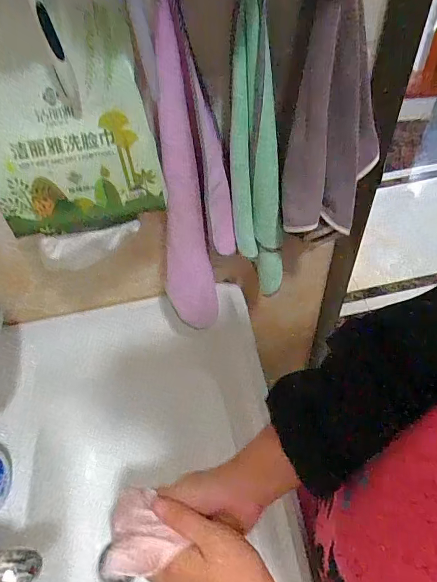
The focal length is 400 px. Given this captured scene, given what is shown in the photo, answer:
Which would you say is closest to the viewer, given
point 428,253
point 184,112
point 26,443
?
point 184,112

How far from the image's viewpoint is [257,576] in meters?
0.329

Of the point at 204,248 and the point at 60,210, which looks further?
the point at 204,248

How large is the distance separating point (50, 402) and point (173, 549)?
1.239 feet

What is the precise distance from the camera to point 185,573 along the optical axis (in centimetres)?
33.5

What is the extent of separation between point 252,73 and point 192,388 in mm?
474

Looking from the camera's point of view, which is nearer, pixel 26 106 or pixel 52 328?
pixel 26 106

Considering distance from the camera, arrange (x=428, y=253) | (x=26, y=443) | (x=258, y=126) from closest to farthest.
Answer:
1. (x=258, y=126)
2. (x=26, y=443)
3. (x=428, y=253)

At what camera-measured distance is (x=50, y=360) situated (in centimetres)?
63.5

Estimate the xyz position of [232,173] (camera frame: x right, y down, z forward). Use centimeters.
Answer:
(1.7, -14.2, 47.7)

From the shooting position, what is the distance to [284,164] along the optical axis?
0.479m

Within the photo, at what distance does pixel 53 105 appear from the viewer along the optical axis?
1.100ft

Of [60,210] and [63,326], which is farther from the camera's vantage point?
[63,326]

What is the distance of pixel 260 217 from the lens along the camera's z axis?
1.684 ft

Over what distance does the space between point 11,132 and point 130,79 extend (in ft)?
0.364

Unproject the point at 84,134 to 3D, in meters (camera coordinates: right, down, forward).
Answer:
(-0.117, -0.137, 0.345)

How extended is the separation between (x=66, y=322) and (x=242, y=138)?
410 millimetres

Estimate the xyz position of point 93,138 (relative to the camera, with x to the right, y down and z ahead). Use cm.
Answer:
(-11.0, -13.4, 34.7)

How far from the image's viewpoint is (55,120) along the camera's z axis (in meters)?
0.340

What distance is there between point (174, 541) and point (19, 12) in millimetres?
447

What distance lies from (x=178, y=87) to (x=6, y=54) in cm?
14.2

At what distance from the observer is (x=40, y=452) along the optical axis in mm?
614

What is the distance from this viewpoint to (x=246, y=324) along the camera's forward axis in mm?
616
